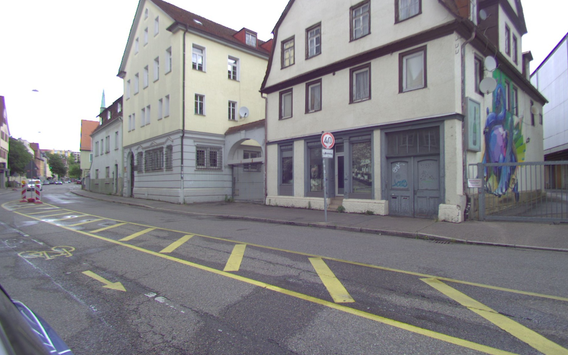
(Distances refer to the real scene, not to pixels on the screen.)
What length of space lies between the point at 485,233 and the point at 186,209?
546 inches

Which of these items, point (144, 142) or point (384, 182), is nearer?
point (384, 182)

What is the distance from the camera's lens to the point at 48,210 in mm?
16673

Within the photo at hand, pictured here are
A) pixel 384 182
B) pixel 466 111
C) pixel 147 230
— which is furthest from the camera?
pixel 384 182

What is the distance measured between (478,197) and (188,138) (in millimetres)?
15736

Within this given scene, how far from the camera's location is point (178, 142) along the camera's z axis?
61.8 ft

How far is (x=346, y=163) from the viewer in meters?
13.6

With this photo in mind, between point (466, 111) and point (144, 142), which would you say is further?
point (144, 142)

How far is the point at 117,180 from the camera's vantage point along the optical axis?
28314mm

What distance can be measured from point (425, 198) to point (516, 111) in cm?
966

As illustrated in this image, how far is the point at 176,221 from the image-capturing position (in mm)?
11953

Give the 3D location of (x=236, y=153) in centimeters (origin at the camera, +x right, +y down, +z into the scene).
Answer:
(-343, -166, 2143)

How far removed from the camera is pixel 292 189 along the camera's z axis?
16.0 m

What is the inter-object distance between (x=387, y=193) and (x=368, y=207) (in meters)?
0.92

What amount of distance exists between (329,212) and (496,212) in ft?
22.8

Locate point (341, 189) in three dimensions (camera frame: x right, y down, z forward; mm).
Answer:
(2779, 553, 14594)

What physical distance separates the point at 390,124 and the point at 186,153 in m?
12.5

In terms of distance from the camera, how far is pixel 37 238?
26.4ft

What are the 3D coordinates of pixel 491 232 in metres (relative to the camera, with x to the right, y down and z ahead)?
(5.99, 1.55, 8.80)

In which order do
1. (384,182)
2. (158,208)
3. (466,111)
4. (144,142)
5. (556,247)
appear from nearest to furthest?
1. (556,247)
2. (466,111)
3. (384,182)
4. (158,208)
5. (144,142)

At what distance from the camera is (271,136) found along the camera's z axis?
1727 cm

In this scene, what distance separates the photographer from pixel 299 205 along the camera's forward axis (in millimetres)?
15413

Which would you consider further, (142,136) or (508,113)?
(142,136)
